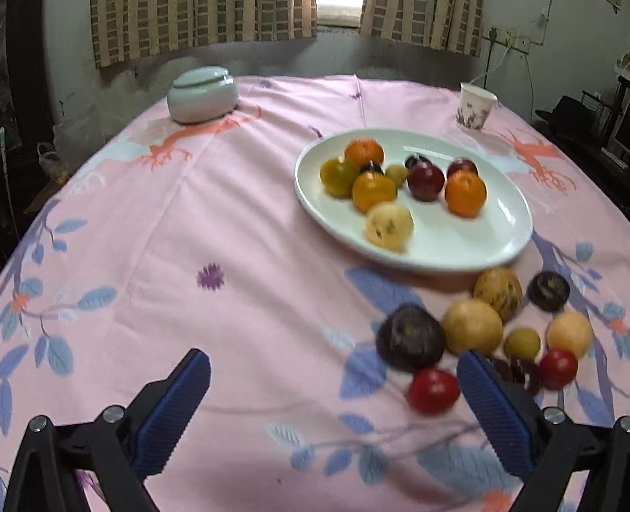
I'm wondering how far pixel [150, 255] is from pixel [579, 251]. (in metres) Reply in plain English.
Answer: Straight-line distance, pixel [579, 251] to pixel [150, 255]: 0.462 m.
Out of pixel [543, 353] and pixel [150, 255], which is closer in? Reply in plain English.
Answer: In the comparison between pixel [543, 353] and pixel [150, 255], the closer to the camera is pixel [543, 353].
In terms of distance from the camera, by what margin does pixel [428, 226] exceed pixel [363, 510] in metres? Reply in plain English.
Answer: Pixel [428, 226] is more remote from the camera than pixel [363, 510] by 0.166 m.
